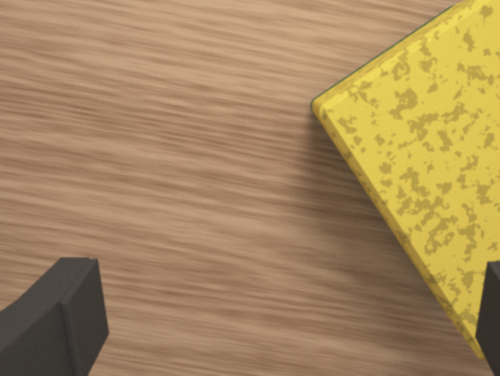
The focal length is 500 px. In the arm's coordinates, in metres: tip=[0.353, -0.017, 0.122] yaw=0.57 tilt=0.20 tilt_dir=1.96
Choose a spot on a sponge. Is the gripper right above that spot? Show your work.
Sponge: pixel (461, 149)
Going straight down, the gripper lands at: (285, 224)
Offset right in the image ≈ 0.050 m
Offset up in the image ≈ 0.034 m
Image right, in the arm's axes = (cos(yaw), sin(yaw)) = (cos(0.57), sin(0.57)) = (0.842, 0.540)
Image up, in the arm's axes = (-sin(yaw), cos(yaw)) = (-0.540, 0.842)
Move = offset right × image right + offset up × image up = 0.050 × (0.842, 0.540) + 0.034 × (-0.540, 0.842) = (0.024, 0.056) m
New position = tip + move = (0.353, -0.017) + (0.024, 0.056) = (0.377, 0.039) m
Length of the move = √(0.024² + 0.056²) = 0.061 m
Lined up (within 0.02 m)? 0.061 ≥ 0.02, so no
